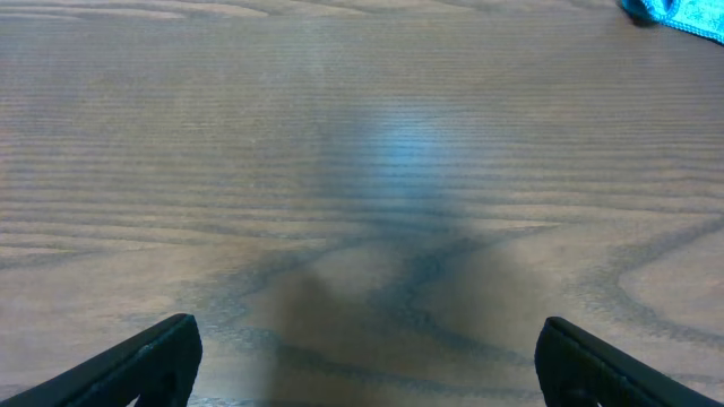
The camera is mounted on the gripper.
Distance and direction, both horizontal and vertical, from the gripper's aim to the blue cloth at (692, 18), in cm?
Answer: You point straight at the blue cloth after moving 25.0 cm right and 7.7 cm up.
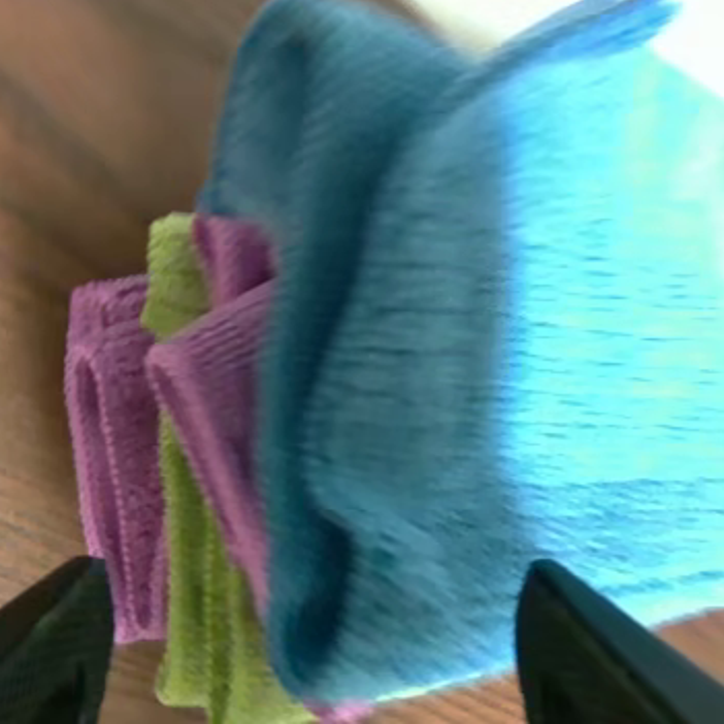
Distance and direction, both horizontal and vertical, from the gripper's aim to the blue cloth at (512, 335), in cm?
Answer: You point straight at the blue cloth after moving 3.4 cm right and 2.6 cm up.
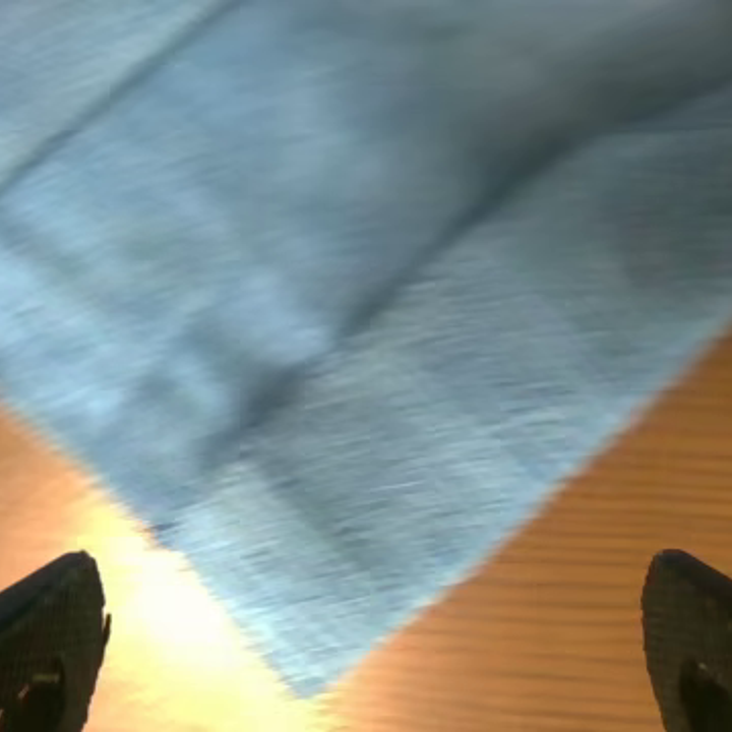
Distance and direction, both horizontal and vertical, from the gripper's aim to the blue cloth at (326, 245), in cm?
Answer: You point straight at the blue cloth after moving 0.9 cm left and 3.2 cm up.
